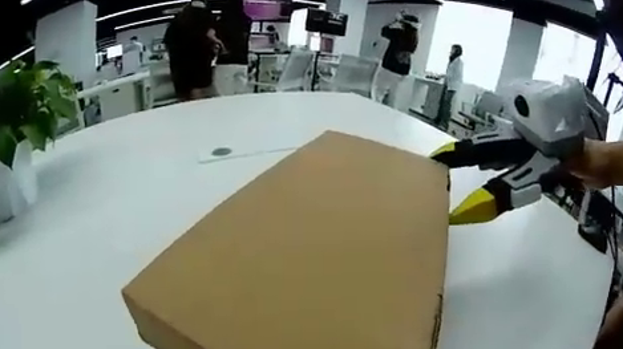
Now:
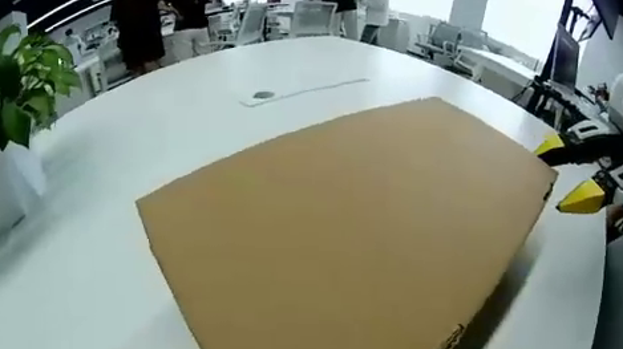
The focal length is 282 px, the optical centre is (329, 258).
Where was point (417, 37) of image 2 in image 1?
[461, 106]
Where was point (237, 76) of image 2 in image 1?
[220, 126]
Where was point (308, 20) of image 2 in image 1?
[354, 75]
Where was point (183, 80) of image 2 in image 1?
[179, 122]
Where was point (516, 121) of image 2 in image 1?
hidden
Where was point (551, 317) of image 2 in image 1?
out of view
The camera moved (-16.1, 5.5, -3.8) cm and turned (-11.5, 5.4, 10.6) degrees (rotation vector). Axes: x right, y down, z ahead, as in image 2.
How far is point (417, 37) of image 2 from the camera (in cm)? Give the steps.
Same point in image 1: (461, 106)
Lens distortion: too large to triangulate
Estimated depth ≈ 358.6 cm
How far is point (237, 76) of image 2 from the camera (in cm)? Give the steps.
Same point in image 1: (220, 126)
Lens distortion: too large to triangulate
Estimated depth ≈ 51.7 cm
